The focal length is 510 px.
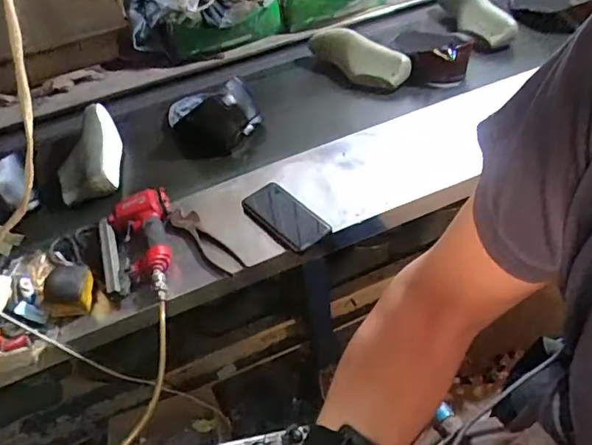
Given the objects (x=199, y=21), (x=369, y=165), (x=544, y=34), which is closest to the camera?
(x=369, y=165)

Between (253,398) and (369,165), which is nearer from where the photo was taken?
(369,165)

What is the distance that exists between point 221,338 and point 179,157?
0.509 meters

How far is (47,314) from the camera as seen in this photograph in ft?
2.735

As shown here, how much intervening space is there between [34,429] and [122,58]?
95.3 centimetres

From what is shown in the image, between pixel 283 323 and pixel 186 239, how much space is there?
1.818ft

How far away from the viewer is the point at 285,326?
139.6 centimetres

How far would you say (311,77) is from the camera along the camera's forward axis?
123.5 centimetres

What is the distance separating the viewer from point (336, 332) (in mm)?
1492

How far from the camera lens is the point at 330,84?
3.991ft

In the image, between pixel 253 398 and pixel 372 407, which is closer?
pixel 372 407

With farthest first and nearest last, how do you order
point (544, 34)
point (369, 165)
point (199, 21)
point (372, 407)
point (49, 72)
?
point (199, 21) > point (544, 34) > point (369, 165) > point (49, 72) > point (372, 407)

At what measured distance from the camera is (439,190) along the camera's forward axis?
935mm

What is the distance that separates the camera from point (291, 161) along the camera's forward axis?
1050mm

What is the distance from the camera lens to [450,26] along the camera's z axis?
4.078 feet

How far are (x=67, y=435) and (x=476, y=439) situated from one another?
1.198 meters

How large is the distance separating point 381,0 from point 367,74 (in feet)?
1.006

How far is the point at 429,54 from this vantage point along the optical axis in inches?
44.89

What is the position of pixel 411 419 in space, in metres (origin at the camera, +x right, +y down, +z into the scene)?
(0.090, 0.153, 0.401)

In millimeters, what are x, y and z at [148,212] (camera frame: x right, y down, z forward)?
(-271, -18, 944)

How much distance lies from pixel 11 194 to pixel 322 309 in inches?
32.56

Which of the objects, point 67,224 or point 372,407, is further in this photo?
point 67,224

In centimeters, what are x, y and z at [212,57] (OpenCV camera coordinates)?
(-21.4, -42.1, 131.4)
